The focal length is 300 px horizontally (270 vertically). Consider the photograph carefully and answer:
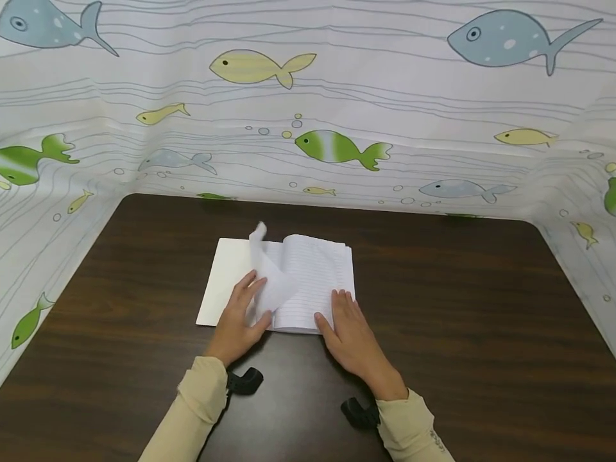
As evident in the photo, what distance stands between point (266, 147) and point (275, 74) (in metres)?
0.160

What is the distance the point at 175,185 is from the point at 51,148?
243 millimetres

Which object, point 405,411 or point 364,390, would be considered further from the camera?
point 364,390

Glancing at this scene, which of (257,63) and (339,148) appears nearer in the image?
(257,63)

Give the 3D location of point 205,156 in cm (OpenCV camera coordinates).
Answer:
(-21.1, -17.0, 59.8)

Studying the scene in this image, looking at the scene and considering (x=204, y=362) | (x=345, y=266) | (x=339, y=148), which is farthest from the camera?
(x=345, y=266)

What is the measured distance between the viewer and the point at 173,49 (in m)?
0.373

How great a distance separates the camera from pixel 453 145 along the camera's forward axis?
520 millimetres

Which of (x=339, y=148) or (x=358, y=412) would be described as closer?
(x=358, y=412)

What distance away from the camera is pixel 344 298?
56.5 cm

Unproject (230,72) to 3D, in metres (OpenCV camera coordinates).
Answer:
(-0.113, -0.254, 0.421)

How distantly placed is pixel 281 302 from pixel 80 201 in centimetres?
45.7

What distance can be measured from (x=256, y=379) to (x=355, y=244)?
0.423 metres

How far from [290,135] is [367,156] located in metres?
0.149

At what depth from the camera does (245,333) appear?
46.3 cm

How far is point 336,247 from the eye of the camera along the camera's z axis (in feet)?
2.120

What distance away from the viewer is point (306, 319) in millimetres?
516

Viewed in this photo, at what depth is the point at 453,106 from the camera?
463 mm

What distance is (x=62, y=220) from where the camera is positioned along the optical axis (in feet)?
1.716

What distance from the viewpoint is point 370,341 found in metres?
0.477

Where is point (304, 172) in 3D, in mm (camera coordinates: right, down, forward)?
(-9, -134, 612)

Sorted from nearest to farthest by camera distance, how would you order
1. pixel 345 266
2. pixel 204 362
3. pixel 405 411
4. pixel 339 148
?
pixel 405 411 < pixel 204 362 < pixel 339 148 < pixel 345 266

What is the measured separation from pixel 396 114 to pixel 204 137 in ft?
1.114
